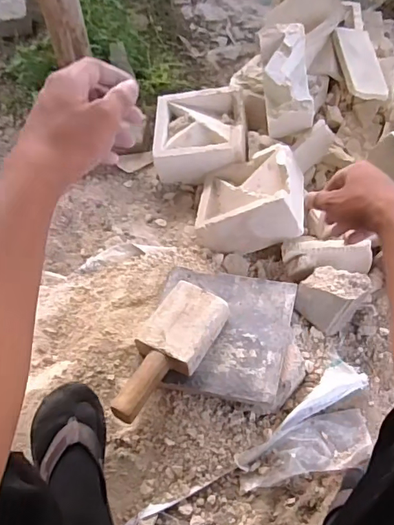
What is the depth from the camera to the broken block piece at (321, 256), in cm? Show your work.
Edges: (282, 261), (373, 251)
True span across the view ~ 17.8 cm
Apparent span = sqrt((373 - 282)**2 + (261 - 251)**2) = 92 px
Focal length ~ 470 px
Distance = focal length * true span / apparent span = 470 * 17.8 / 92 = 90.9 cm
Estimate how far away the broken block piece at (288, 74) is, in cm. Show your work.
Edges: (281, 25), (294, 136)
True span across the view ~ 24.7 cm
Apparent span = sqrt((294 - 281)**2 + (136 - 25)**2) = 112 px
Distance = focal length * true span / apparent span = 470 * 24.7 / 112 = 103.7 cm
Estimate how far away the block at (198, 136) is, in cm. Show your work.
Edges: (198, 90), (198, 184)
True span across the view ~ 22.2 cm
Apparent span = 184 - 90 = 94 px
Distance = focal length * true span / apparent span = 470 * 22.2 / 94 = 111.0 cm
